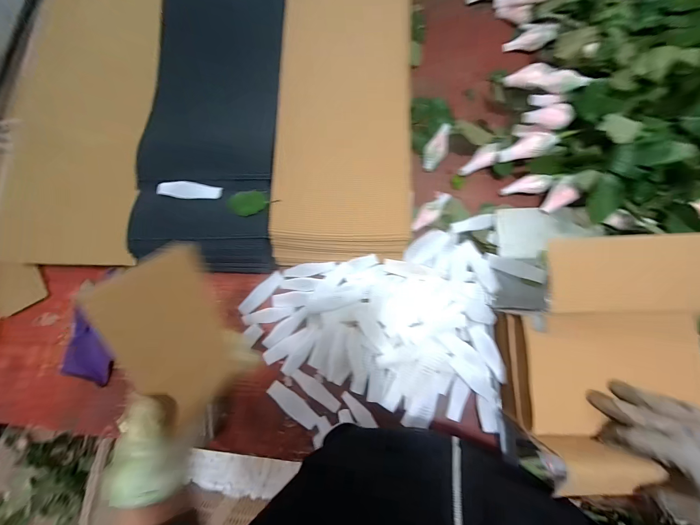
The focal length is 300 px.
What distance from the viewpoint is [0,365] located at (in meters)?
0.544

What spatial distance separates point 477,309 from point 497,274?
6.8 cm

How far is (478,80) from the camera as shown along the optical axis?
23.37 inches

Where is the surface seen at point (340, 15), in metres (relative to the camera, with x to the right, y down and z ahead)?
(-0.016, -0.422, 0.519)

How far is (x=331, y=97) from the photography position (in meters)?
0.504

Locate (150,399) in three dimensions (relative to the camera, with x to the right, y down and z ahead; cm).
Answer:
(-14.5, 9.9, 22.0)

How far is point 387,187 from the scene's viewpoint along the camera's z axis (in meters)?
0.539

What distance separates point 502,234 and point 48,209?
849 millimetres

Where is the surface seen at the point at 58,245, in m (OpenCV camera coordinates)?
(-0.609, -0.035, 0.635)

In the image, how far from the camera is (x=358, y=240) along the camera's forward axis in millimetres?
547

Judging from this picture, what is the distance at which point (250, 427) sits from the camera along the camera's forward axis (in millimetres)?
488

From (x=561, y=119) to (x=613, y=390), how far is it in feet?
1.263

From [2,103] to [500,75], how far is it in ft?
2.849

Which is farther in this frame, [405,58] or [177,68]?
[405,58]

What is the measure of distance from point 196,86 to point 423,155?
38.6 cm

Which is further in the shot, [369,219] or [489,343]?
[369,219]

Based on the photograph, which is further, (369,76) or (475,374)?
(369,76)

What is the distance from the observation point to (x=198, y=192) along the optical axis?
0.465 m

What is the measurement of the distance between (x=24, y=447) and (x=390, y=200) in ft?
5.731

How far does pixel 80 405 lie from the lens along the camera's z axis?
53.6 cm

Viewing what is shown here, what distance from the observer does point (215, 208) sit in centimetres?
45.6
